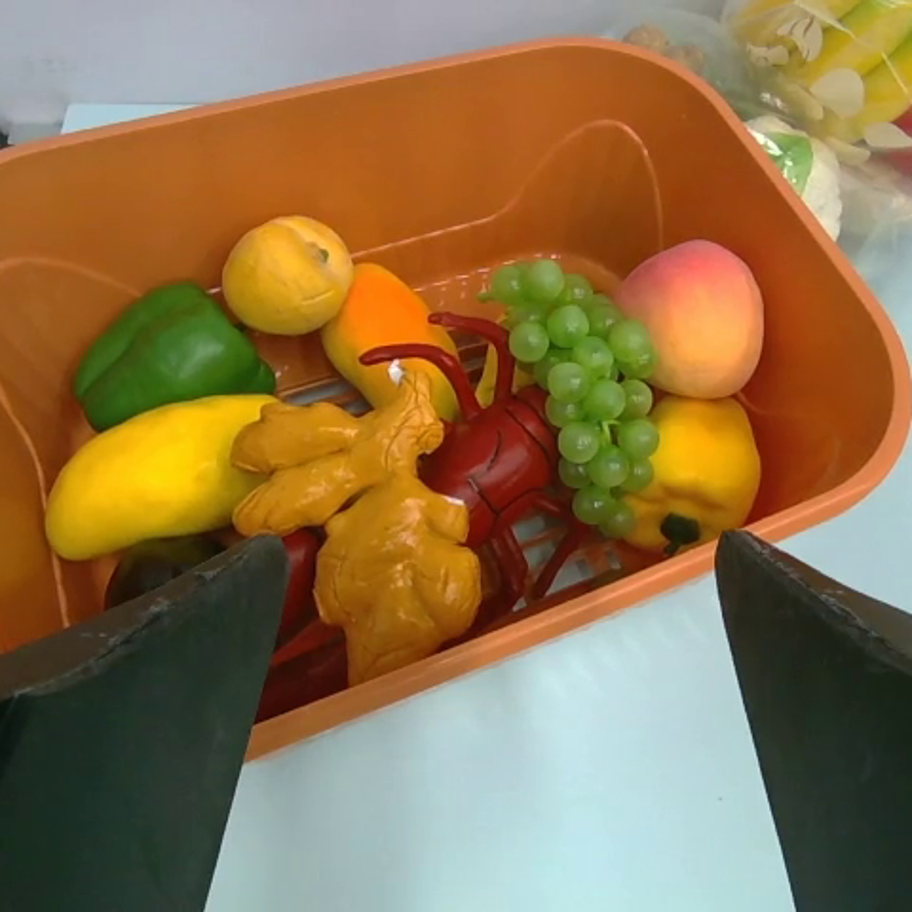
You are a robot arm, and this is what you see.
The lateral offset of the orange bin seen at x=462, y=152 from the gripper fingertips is 0.02 meters left.
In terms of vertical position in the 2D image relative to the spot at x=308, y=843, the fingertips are further up.
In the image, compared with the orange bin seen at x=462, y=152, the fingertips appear lower.
